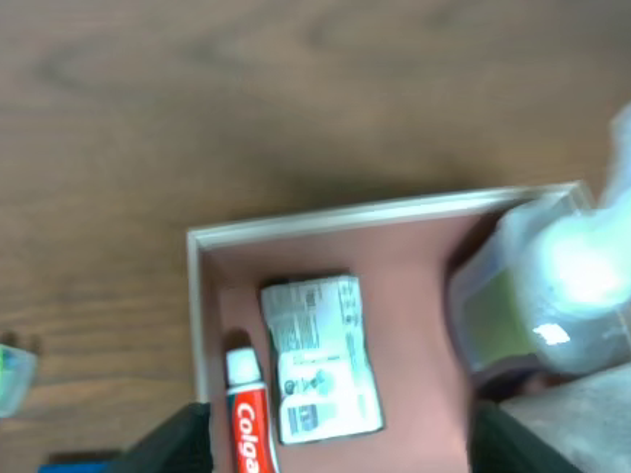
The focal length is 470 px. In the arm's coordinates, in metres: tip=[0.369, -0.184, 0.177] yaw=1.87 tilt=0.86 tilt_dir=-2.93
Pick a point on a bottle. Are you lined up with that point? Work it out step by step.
Bottle: at (567, 263)
Where the gripper would land if it went straight down: (295, 448)
Error right in the image ≈ 0.098 m
Error up in the image ≈ 0.065 m
Image right, in the arm's axes = (cos(yaw), sin(yaw)) = (cos(1.87), sin(1.87)) = (-0.295, 0.956)
Image up, in the arm's axes = (-sin(yaw), cos(yaw)) = (-0.956, -0.295)
Move = error right × image right + error up × image up = 0.098 × (-0.295, 0.956) + 0.065 × (-0.956, -0.295) = (-0.091, 0.075) m
New position = tip + move = (0.369, -0.184) + (-0.091, 0.075) = (0.278, -0.109) m
Length of the move = √((-0.091)² + 0.075²) = 0.118 m
Lined up (within 0.02 m)? 0.118 ≥ 0.02, so no
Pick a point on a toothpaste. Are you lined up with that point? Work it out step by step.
Toothpaste: at (245, 372)
Where the gripper would land if it went straight down: (295, 448)
Error right in the image ≈ -0.028 m
Error up in the image ≈ 0.038 m
Image right, in the arm's axes = (cos(yaw), sin(yaw)) = (cos(1.87), sin(1.87)) = (-0.295, 0.956)
Image up, in the arm's axes = (-sin(yaw), cos(yaw)) = (-0.956, -0.295)
Move = error right × image right + error up × image up = -0.028 × (-0.295, 0.956) + 0.038 × (-0.956, -0.295) = (-0.028, -0.038) m
New position = tip + move = (0.369, -0.184) + (-0.028, -0.038) = (0.341, -0.222) m
Length of the move = √((-0.028)² + (-0.038)²) = 0.047 m
Lined up (within 0.02 m)? 0.047 ≥ 0.02, so no
